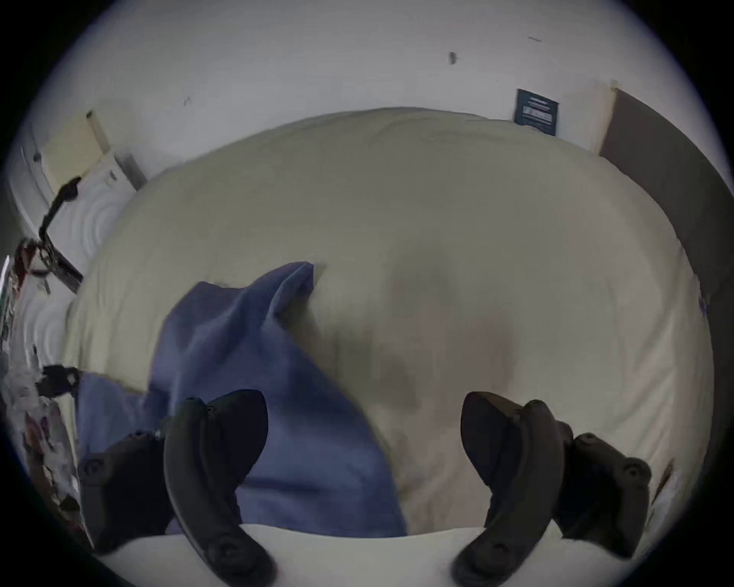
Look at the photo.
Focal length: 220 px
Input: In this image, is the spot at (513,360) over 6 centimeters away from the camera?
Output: Yes
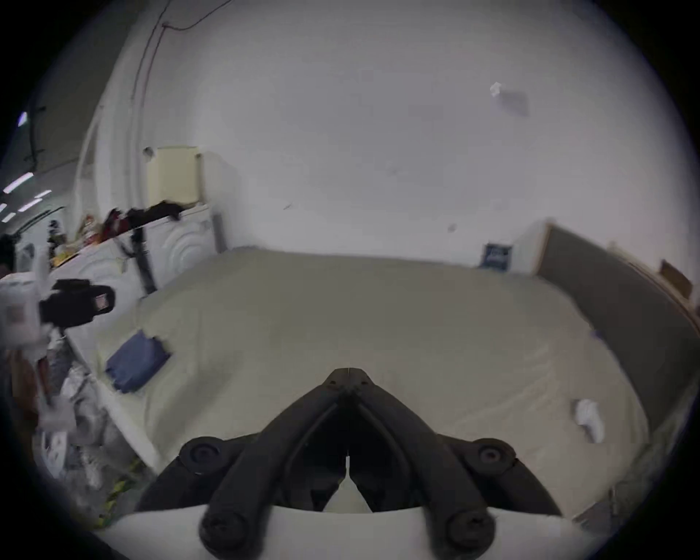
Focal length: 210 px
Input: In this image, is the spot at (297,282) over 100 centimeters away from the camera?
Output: No
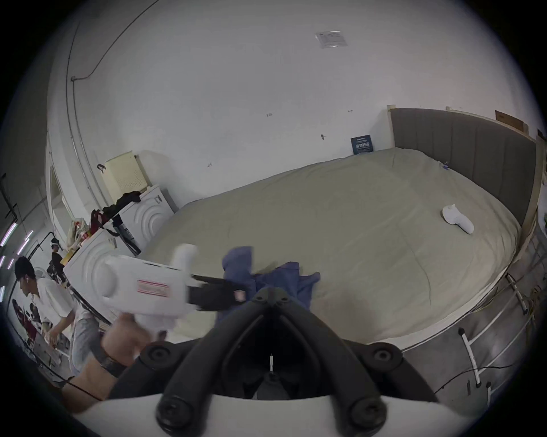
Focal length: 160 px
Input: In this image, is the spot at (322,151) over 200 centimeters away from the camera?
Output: No
